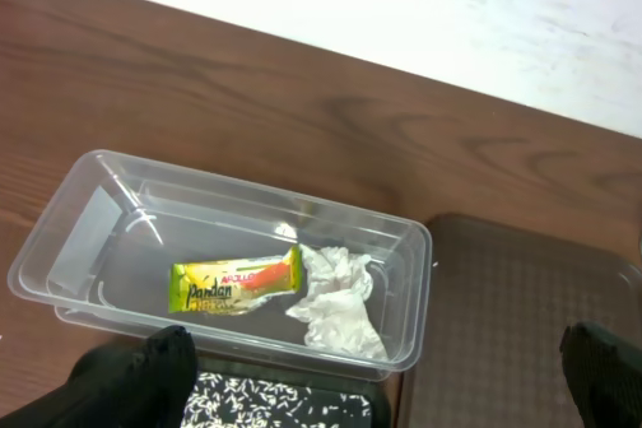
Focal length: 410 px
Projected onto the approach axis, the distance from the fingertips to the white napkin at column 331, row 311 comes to 23.9 centimeters.
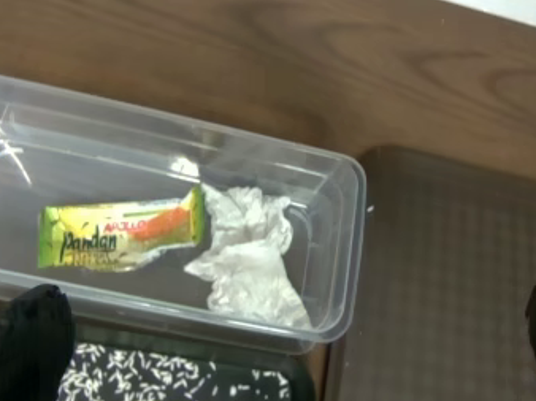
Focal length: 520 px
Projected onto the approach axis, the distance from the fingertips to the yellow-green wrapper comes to 26.2 centimeters.
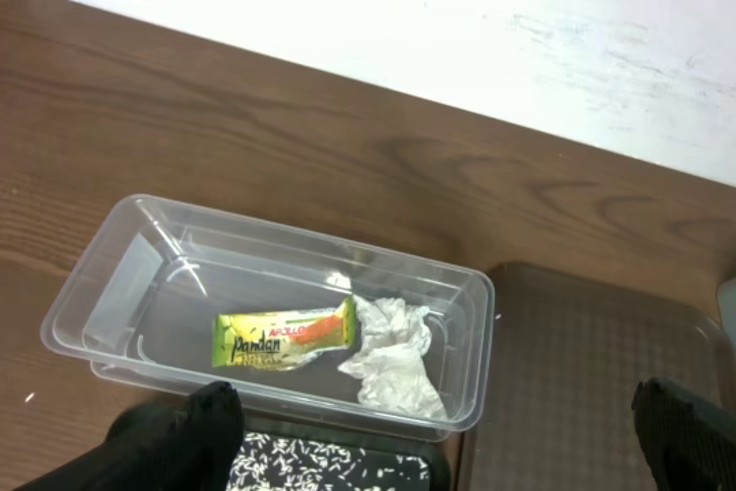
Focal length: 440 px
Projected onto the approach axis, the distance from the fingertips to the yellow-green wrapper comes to 26.0 centimeters.
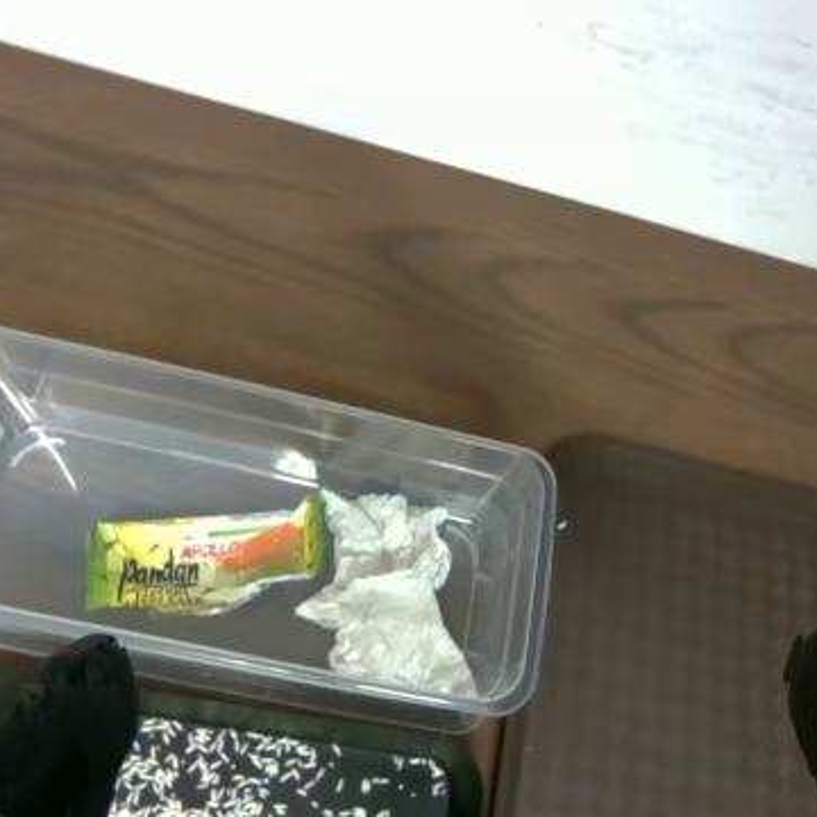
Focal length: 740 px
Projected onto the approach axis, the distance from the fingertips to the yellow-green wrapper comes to 26.1 centimeters.
